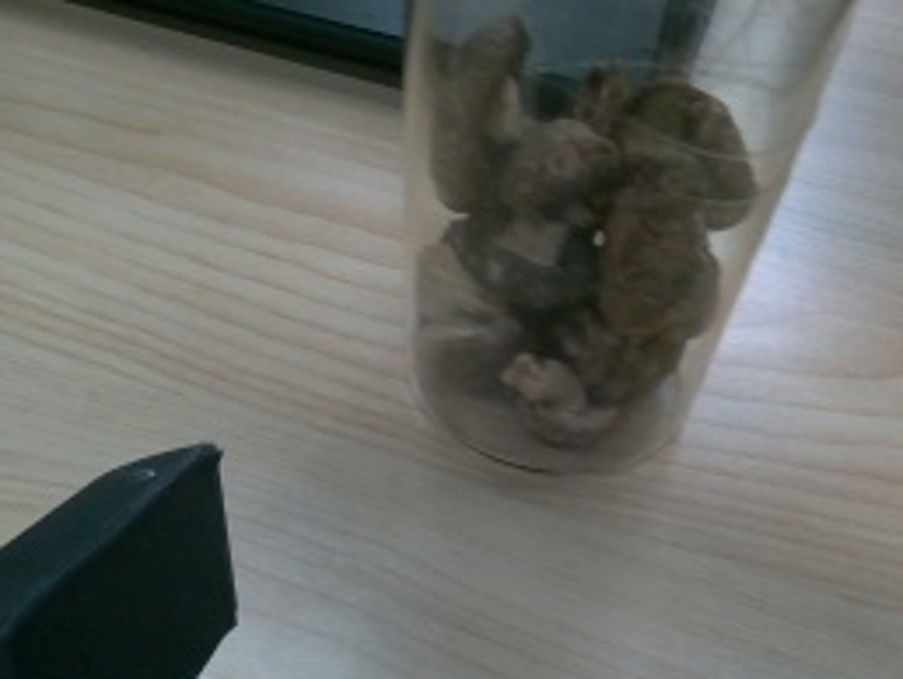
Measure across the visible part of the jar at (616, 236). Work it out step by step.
Physical span ~ 6.4 cm
Endpoints: (407, 236), (761, 236)
Span in pixels = 761 - 407 = 354 px
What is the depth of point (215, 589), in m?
0.08
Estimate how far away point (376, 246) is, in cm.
19.2
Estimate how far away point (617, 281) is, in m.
0.13
